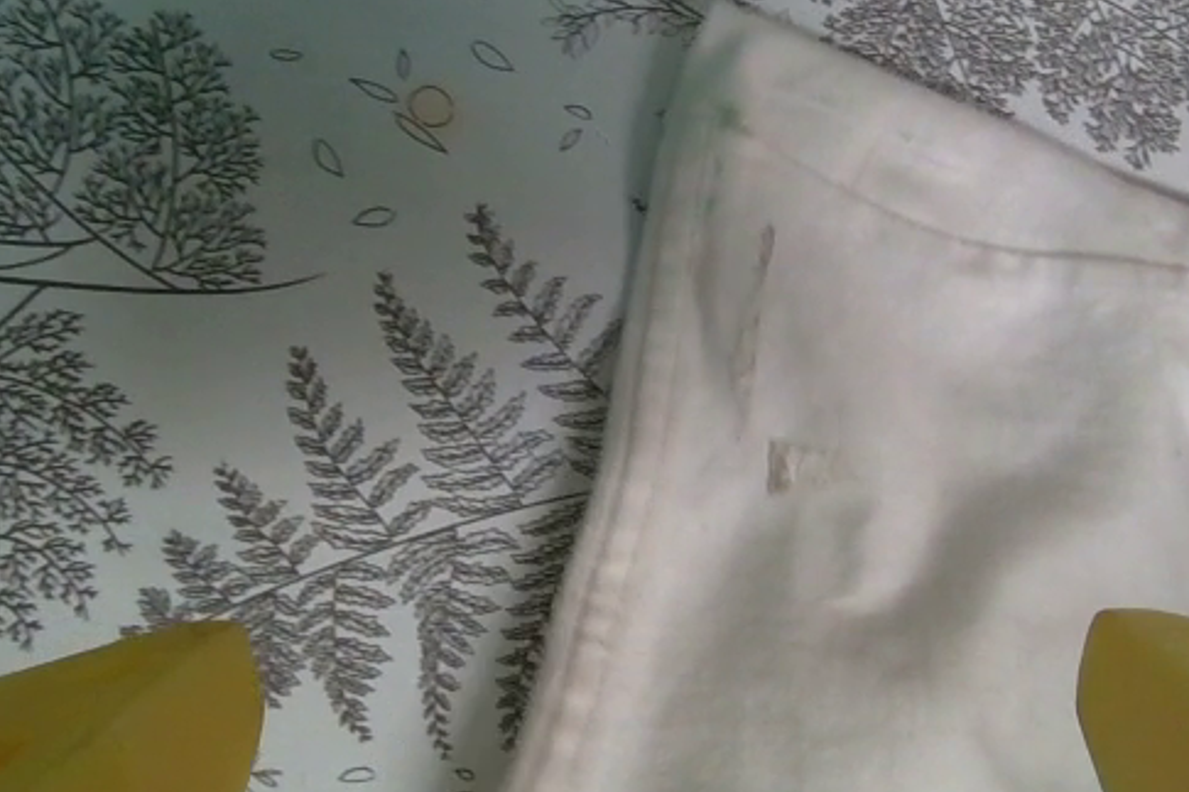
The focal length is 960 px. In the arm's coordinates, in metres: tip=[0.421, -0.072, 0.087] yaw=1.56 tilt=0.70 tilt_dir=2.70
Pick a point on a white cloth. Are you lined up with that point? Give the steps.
White cloth: at (962, 393)
Spot straight below the gripper: (530, 588)
Offset right in the picture ≈ 0.086 m
Offset up in the picture ≈ 0.033 m
Picture right, in the arm's axes = (cos(yaw), sin(yaw)) = (cos(1.56), sin(1.56)) = (0.011, 1.000)
Picture up, in the arm's axes = (-sin(yaw), cos(yaw)) = (-1.000, 0.011)
Move = offset right · picture right + offset up · picture up = 0.086 · (0.011, 1.000) + 0.033 · (-1.000, 0.011) = (-0.032, 0.086) m
Target = tip + move = (0.421, -0.072) + (-0.032, 0.086) = (0.389, 0.014) m
Length of the move = √((-0.032)² + 0.086²) = 0.092 m
Lined up (within 0.02 m)? 0.092 ≥ 0.02, so no
